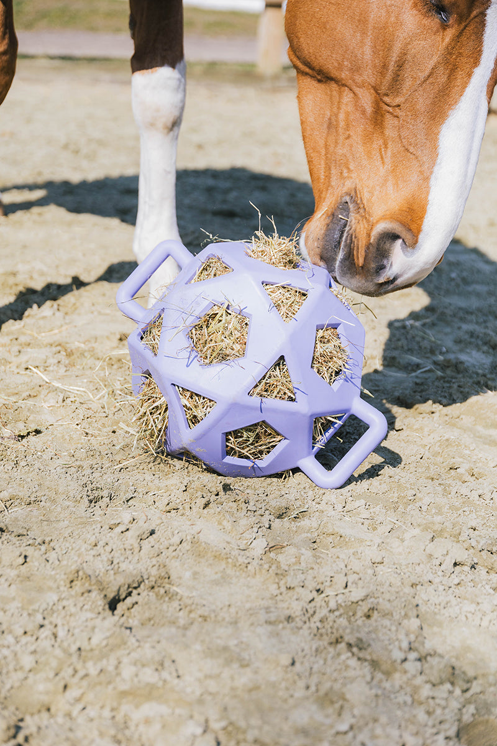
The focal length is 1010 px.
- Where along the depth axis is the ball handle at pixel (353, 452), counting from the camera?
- about 131 centimeters
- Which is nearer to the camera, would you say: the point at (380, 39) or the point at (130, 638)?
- the point at (130, 638)
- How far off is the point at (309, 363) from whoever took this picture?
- about 127 centimeters
